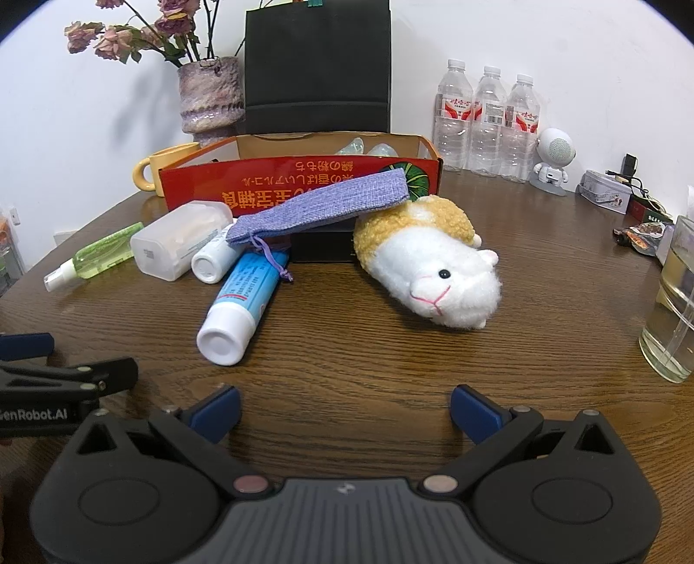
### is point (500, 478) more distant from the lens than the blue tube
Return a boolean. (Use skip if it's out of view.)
False

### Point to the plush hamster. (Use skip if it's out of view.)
(433, 269)

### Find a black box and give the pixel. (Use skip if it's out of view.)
(323, 247)

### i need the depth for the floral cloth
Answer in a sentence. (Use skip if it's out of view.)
skip

